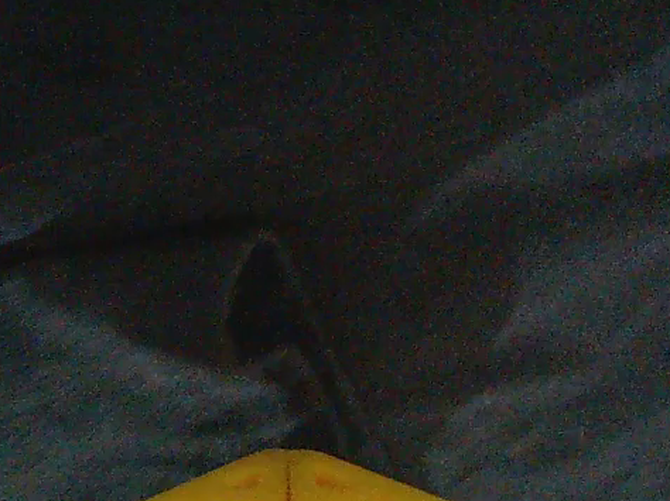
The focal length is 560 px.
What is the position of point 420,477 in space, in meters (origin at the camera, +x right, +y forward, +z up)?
(0.017, 0.110, -0.045)

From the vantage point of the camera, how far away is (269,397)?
9.4 centimetres

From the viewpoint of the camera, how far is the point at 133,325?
0.274ft

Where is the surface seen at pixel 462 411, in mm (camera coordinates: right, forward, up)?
(24, 105, -30)

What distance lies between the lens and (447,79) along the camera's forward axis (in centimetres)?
8.0

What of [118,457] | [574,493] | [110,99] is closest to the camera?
[110,99]

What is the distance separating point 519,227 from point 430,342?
0.024 meters

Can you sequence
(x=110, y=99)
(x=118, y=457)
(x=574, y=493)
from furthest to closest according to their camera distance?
1. (x=574, y=493)
2. (x=118, y=457)
3. (x=110, y=99)

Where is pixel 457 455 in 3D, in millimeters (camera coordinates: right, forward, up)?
(24, 109, -40)

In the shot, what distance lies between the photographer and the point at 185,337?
0.086m

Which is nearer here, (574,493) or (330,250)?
(330,250)

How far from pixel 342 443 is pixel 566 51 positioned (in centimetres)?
7.4

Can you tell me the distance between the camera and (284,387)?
0.094 m

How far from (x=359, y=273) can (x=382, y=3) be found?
0.128 feet

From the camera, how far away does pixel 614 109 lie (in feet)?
0.287

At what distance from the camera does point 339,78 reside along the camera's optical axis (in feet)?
0.252

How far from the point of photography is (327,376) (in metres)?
0.095

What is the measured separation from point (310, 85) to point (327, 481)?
55 millimetres

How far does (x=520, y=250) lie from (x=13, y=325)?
0.081m

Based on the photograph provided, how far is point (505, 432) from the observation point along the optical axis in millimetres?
110

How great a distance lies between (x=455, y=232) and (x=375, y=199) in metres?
0.015

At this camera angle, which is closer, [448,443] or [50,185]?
[50,185]
